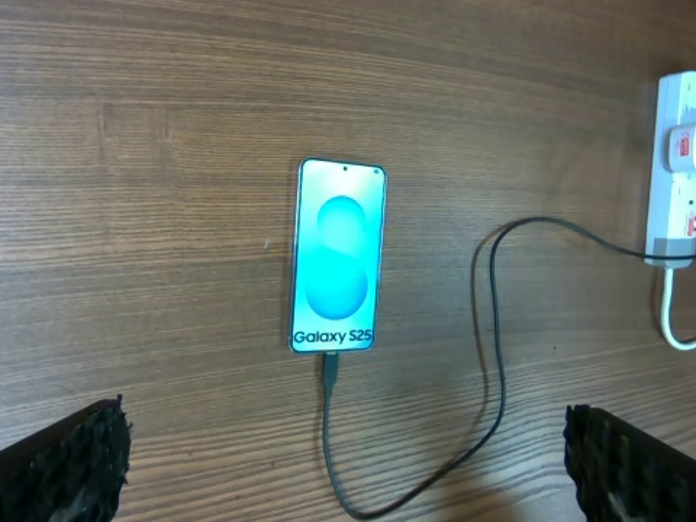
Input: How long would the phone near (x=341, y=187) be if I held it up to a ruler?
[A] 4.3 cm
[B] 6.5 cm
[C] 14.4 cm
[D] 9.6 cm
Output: C
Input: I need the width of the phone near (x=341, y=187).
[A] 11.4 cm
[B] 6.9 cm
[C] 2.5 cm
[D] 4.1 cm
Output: B
